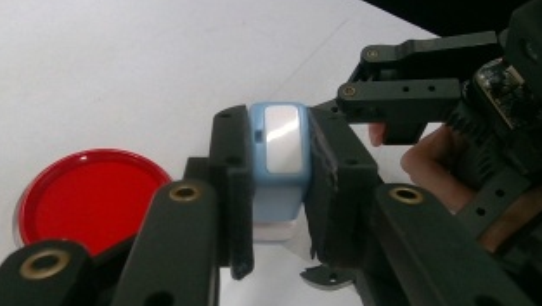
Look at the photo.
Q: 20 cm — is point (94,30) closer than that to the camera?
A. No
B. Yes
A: A.
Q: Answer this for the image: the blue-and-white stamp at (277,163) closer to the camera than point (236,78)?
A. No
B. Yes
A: B.
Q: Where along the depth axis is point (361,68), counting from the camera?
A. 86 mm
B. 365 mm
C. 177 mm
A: C.
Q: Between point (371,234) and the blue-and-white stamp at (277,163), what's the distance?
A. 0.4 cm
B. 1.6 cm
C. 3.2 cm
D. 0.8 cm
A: C.
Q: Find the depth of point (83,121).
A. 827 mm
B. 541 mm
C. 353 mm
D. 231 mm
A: D.
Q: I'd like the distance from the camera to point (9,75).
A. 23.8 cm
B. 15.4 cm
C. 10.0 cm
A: A.
